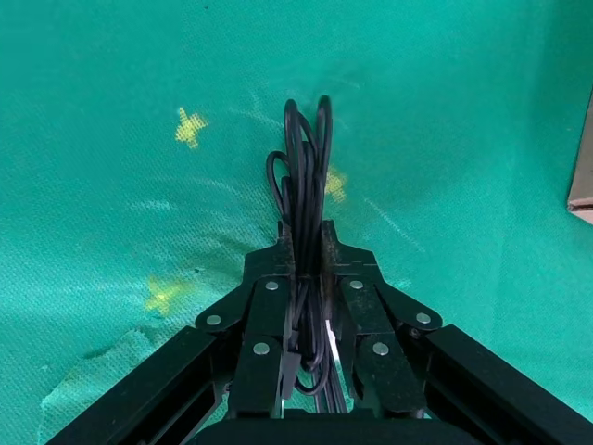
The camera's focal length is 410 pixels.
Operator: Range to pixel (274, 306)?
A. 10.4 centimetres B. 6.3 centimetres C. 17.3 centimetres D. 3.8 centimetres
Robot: A. 10.4 centimetres
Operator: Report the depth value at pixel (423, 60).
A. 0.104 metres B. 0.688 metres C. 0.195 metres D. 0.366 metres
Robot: C. 0.195 metres
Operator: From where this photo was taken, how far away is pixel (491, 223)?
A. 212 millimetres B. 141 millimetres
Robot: A. 212 millimetres
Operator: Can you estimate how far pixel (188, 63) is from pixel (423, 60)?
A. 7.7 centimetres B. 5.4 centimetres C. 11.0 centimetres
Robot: C. 11.0 centimetres
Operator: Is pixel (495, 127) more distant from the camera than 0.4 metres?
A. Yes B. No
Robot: B. No
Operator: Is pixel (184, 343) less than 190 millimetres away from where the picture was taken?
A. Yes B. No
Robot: A. Yes
